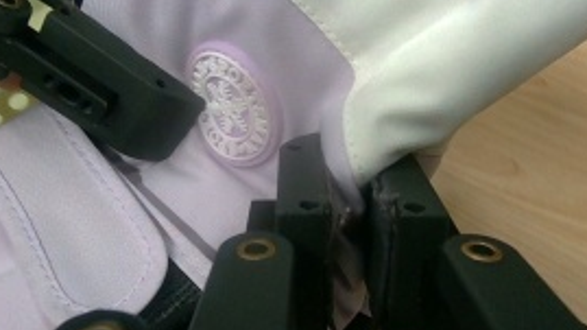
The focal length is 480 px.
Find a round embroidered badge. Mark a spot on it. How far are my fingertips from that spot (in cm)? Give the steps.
Where the fingertips would meet: pixel (331, 182), depth ≈ 11.2 cm
Round embroidered badge: pixel (234, 121), depth ≈ 10.3 cm
Forward = object depth - fingertip depth = 10.3 - 11.2 = -0.9 cm
Right of the fingertips ≈ -2.2 cm
Down from the fingertips ≈ -1.4 cm
Distance = sqrt(forward^2 + right^2 + down^2) = sqrt((-0.9)^2 + (-2.2)^2 + (-1.4)^2) = 2.8 cm
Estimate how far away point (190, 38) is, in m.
0.099
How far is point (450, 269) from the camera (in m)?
0.068
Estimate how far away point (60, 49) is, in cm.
10.6
